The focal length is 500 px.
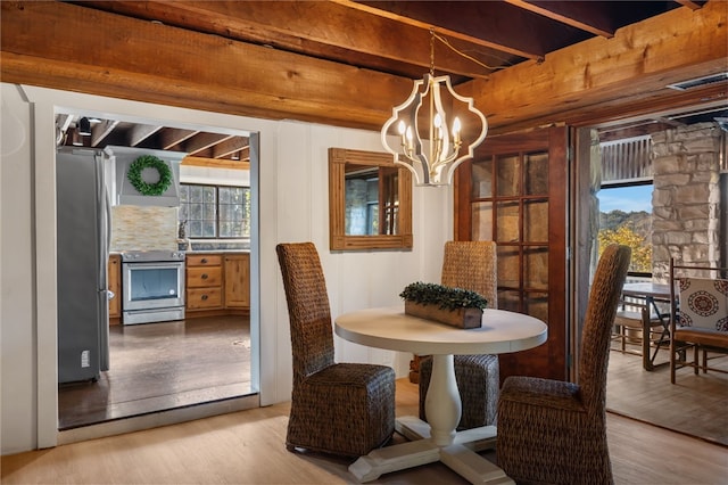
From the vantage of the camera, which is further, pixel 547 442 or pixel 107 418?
pixel 107 418

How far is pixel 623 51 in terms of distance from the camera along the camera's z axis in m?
2.69

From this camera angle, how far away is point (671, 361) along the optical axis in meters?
3.96

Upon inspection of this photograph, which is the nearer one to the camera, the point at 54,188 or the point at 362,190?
the point at 54,188

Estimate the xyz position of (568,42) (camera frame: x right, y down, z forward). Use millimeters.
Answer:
(1236, -1208, 3041)

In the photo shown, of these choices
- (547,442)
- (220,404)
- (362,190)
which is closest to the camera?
(547,442)

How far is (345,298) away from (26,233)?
2.09 meters

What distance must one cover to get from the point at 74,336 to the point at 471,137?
3.52 metres

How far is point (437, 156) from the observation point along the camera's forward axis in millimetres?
2379

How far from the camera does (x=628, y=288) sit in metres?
4.64

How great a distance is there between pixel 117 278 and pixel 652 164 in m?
6.31

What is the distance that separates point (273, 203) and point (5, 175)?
1.54 metres

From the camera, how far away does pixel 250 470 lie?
8.14 feet

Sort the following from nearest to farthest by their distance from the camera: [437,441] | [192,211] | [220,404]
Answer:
[437,441]
[220,404]
[192,211]

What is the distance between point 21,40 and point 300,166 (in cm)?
179

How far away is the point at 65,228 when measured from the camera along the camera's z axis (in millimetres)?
3740

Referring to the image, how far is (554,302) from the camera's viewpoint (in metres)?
3.49

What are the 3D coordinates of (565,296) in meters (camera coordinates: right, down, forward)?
(1.38, 0.37, 3.44)

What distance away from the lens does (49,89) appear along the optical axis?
2754mm

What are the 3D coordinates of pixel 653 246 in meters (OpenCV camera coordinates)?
(3.01, 0.04, 5.23)

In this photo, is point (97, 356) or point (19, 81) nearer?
point (19, 81)

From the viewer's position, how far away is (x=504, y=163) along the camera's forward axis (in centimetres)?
392

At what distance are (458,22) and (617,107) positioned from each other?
4.27 ft
